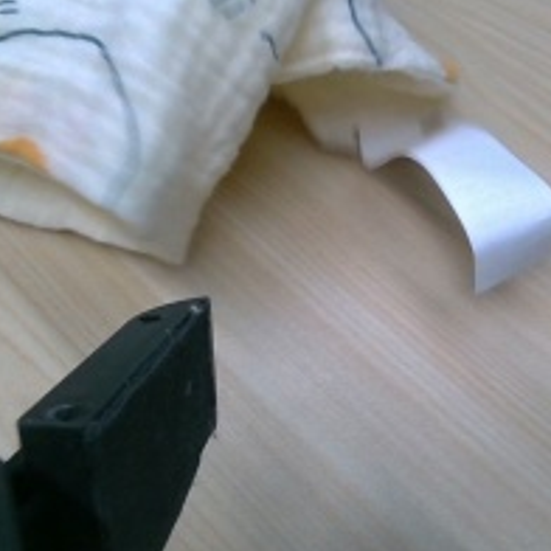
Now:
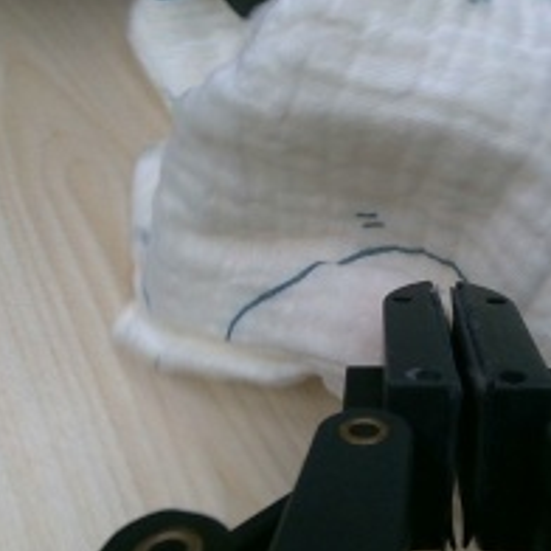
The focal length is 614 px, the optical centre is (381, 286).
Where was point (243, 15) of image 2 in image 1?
hidden
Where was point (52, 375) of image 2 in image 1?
out of view
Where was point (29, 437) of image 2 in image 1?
out of view
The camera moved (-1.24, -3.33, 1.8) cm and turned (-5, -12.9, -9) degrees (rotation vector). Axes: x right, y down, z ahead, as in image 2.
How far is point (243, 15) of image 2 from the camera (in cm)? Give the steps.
Match in image 1: hidden, so can't triangulate
Depth ≈ 18.3 cm
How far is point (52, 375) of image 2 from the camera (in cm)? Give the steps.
Match in image 1: out of view, so can't triangulate
Depth ≈ 14.5 cm
